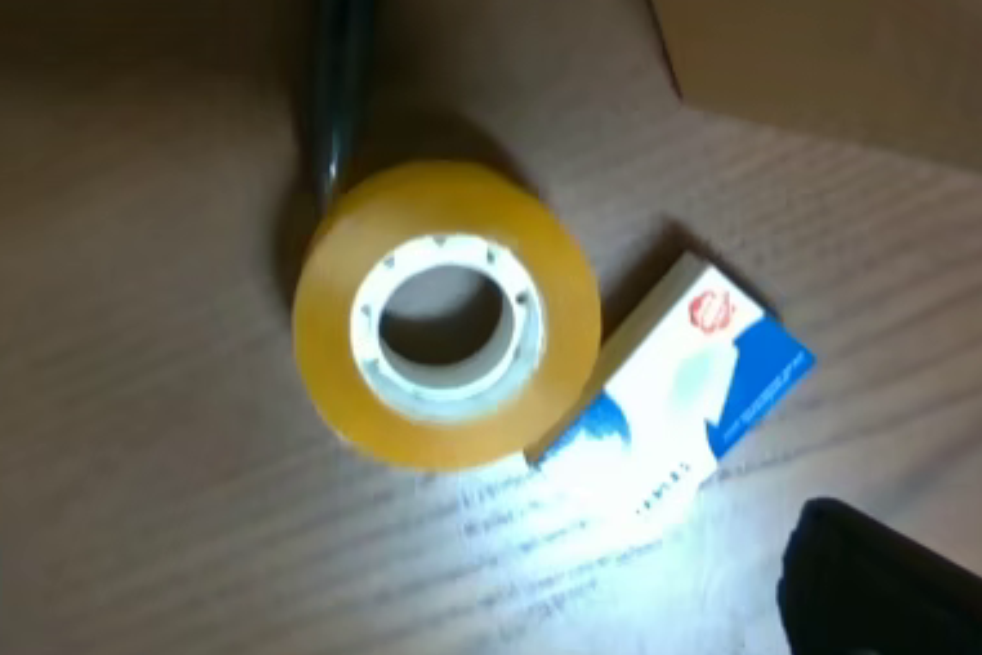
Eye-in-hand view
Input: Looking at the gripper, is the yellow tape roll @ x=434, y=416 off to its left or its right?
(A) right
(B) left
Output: A
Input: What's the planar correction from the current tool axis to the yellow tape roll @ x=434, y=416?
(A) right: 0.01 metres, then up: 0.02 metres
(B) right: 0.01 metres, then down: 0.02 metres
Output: B
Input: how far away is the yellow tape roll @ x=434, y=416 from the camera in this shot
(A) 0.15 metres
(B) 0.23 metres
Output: A
